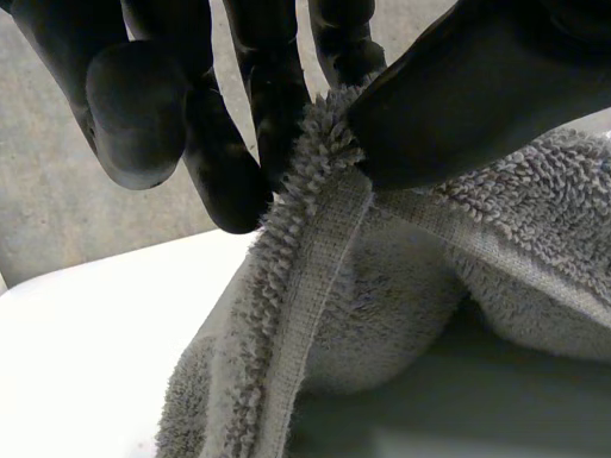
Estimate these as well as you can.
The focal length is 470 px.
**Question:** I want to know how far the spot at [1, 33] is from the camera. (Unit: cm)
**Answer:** 56.5

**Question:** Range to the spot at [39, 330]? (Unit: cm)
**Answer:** 43.9

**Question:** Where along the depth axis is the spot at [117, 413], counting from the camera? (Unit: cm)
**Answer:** 28.0

